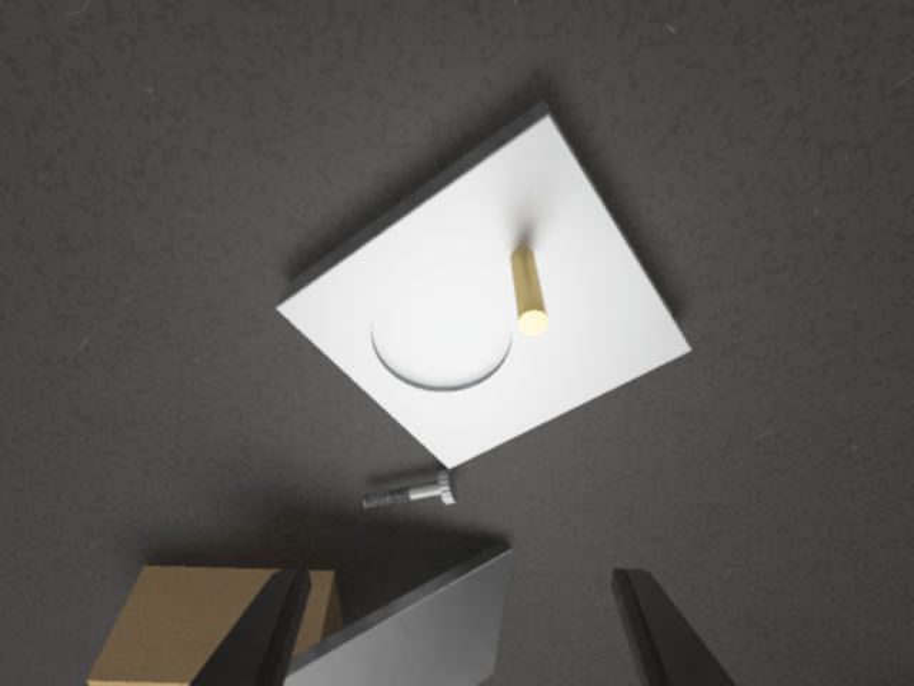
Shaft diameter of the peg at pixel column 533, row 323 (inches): 0.3 in
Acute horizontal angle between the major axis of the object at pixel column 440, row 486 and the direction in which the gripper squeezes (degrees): 16 degrees
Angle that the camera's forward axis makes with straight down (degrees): 36 degrees
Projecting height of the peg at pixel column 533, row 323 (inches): 1.3 in
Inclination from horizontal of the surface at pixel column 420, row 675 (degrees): 33 degrees
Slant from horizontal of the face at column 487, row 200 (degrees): 0 degrees
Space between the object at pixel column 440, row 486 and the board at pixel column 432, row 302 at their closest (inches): 0.4 in
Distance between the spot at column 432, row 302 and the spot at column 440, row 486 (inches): 3.5 in
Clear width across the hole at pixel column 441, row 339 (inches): 1.8 in
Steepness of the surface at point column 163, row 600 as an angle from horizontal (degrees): 90 degrees
